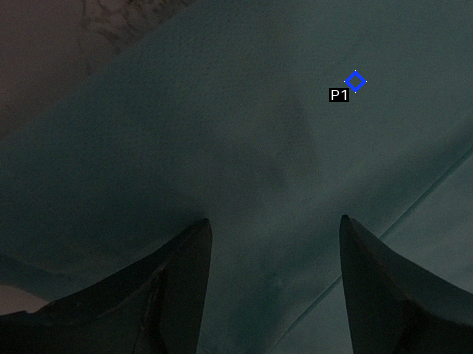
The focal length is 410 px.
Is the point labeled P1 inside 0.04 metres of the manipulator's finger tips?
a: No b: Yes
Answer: a: No
